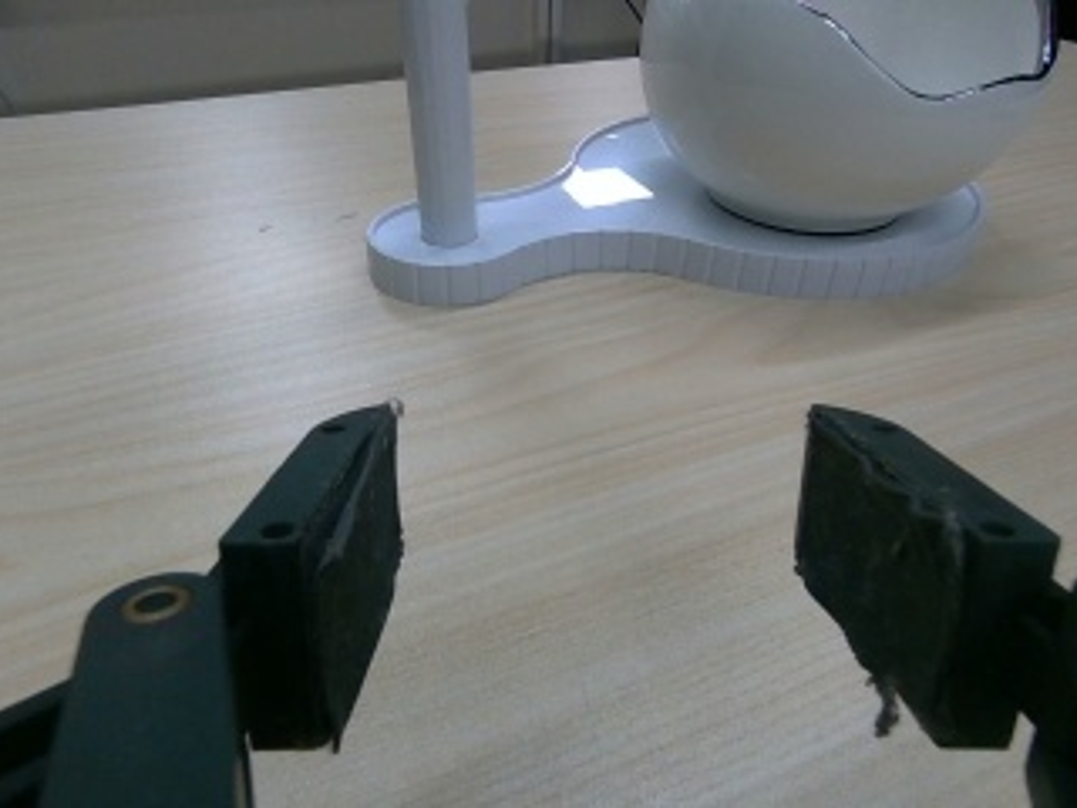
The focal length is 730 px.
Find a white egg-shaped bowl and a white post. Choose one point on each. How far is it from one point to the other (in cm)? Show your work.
White egg-shaped bowl: pixel (836, 106), depth ≈ 21.1 cm
White post: pixel (439, 102), depth ≈ 22.4 cm
Gap in the image plane ≈ 11.7 cm
Depth gap = 22.4 - 21.1 = 1.3 cm
Total distance = sqrt(gap in the image plane^2 + depth gap^2) = sqrt(11.7^2 + 1.3^2) = 11.8 cm
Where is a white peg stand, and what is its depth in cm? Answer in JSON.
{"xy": [617, 217], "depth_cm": 27.0}
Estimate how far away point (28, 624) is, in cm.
14.3
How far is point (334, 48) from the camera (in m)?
1.473
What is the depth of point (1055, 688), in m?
0.064
